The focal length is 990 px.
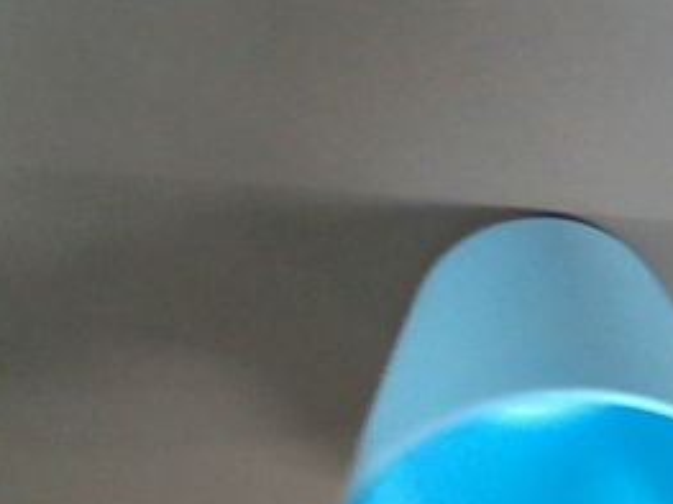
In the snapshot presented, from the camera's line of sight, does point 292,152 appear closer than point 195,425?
Yes

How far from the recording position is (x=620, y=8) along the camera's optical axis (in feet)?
0.627

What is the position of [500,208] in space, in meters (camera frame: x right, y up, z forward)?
(0.036, 0.010, 0.214)

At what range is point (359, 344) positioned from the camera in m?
0.235

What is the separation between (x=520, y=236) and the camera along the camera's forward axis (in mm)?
205

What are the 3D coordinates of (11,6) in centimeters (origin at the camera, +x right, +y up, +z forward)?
(-6.7, 5.1, 20.9)

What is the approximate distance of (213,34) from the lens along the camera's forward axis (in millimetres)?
206

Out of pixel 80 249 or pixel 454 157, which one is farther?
pixel 80 249

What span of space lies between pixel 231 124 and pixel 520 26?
0.065 m

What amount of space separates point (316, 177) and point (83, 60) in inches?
2.16

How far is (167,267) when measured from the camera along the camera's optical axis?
0.233m

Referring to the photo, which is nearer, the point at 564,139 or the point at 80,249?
the point at 564,139

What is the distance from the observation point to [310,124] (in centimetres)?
21.2

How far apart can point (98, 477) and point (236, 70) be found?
0.118 m

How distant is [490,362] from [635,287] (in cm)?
5.0

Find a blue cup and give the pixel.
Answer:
(579, 492)

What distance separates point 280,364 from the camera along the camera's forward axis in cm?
24.1

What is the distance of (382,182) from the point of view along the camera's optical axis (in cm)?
21.6
